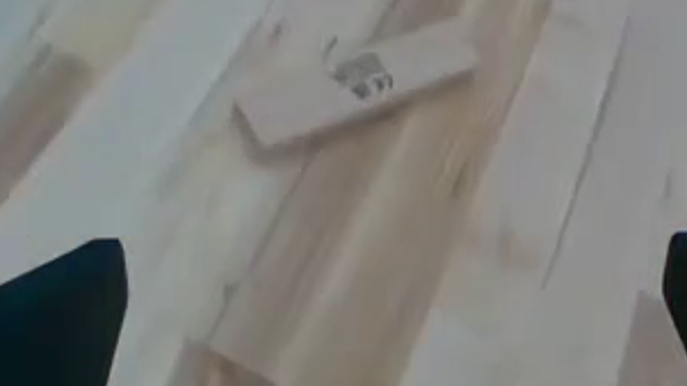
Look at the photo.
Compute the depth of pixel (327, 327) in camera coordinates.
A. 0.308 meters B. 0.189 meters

A

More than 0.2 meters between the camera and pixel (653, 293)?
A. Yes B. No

A

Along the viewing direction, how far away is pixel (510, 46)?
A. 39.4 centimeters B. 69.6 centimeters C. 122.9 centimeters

A

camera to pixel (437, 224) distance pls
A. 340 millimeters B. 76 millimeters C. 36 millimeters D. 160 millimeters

A

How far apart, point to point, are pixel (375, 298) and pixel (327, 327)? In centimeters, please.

2.5 centimeters

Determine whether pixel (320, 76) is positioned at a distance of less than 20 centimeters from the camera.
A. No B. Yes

A

